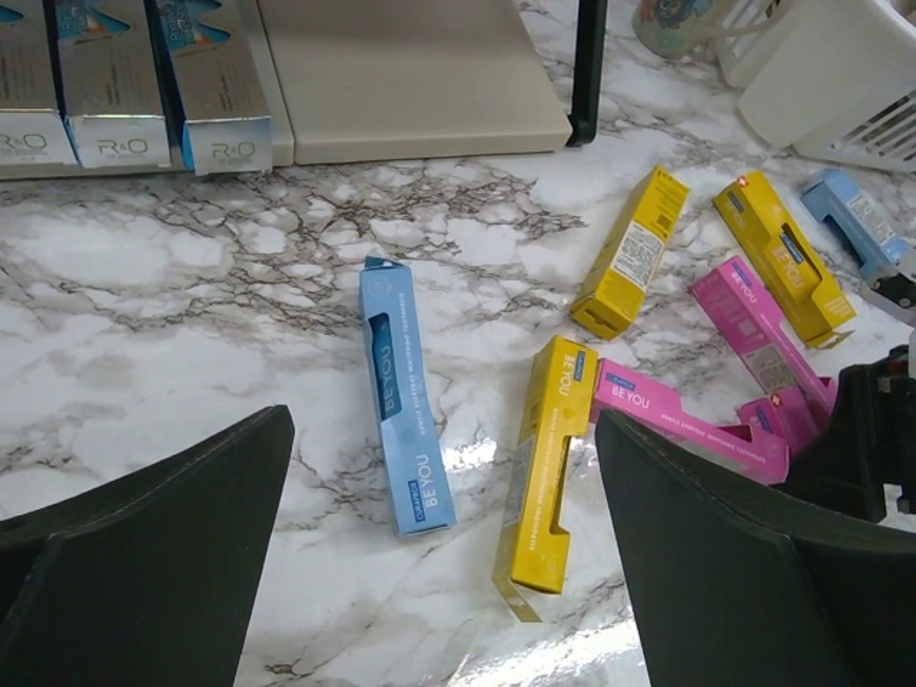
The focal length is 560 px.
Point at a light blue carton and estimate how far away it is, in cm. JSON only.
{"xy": [421, 497], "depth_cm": 30.7}
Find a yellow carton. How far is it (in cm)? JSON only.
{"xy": [608, 301], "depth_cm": 40.8}
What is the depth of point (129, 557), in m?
0.080
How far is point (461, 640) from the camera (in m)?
0.324
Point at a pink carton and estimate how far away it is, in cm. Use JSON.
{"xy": [746, 450], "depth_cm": 39.4}
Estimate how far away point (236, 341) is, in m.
0.345
